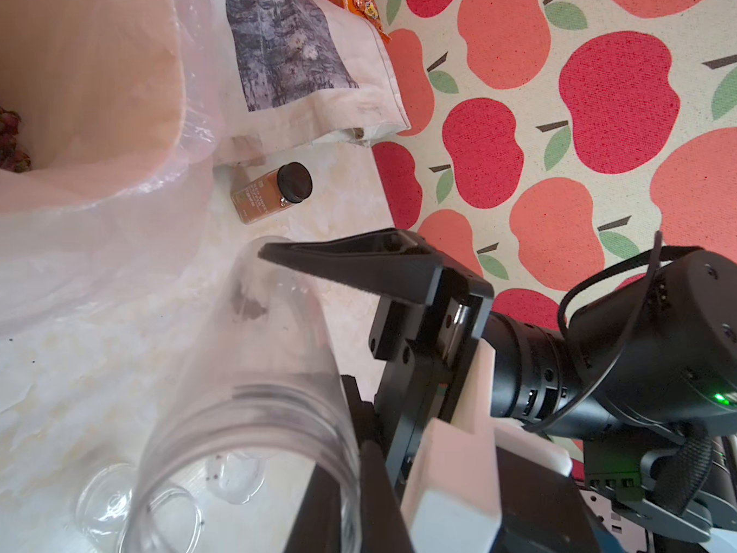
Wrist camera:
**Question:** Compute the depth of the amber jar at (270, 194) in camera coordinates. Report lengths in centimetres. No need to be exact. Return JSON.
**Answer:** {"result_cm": 41}

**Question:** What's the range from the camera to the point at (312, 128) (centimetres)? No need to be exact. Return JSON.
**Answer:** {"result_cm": 46}

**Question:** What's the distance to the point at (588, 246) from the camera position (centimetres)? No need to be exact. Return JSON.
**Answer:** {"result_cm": 62}

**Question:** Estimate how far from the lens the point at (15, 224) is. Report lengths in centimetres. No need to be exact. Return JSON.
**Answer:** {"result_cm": 10}

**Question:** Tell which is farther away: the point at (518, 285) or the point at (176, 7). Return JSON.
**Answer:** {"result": "point at (518, 285)"}

